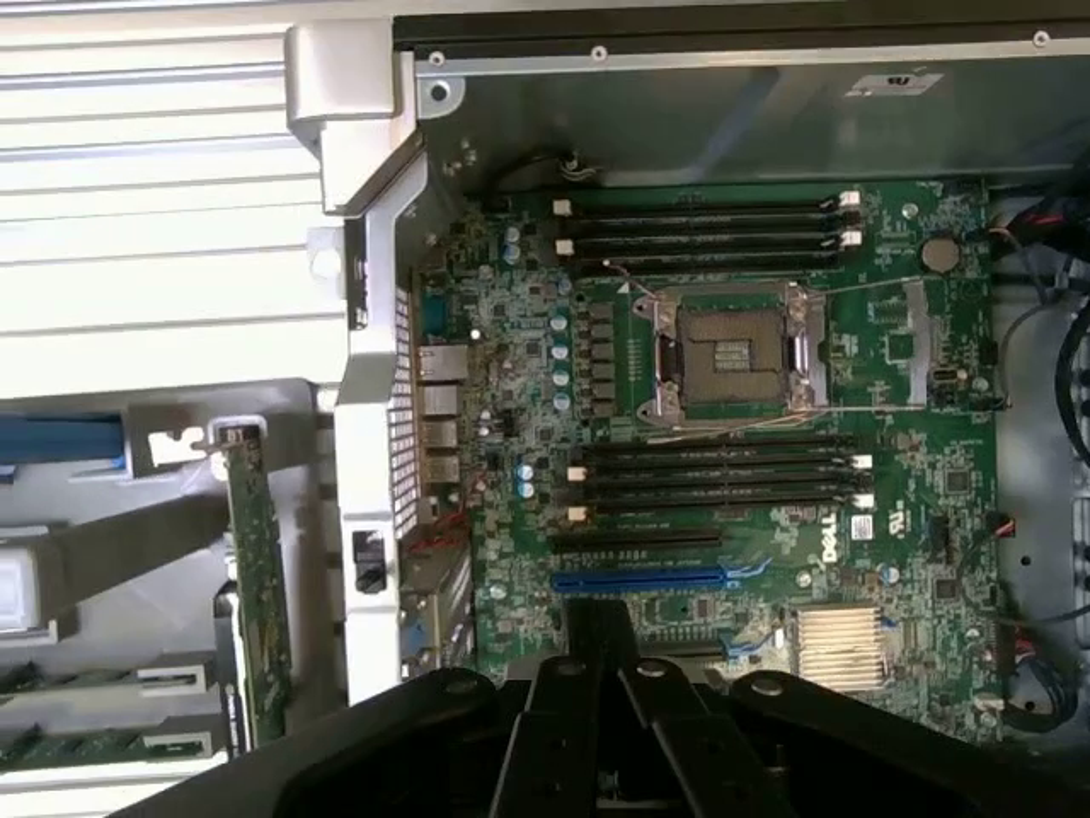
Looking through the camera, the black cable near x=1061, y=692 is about 358 mm away.
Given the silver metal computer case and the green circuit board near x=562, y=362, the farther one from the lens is the green circuit board.
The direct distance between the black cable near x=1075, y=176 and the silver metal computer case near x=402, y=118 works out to 351 mm.
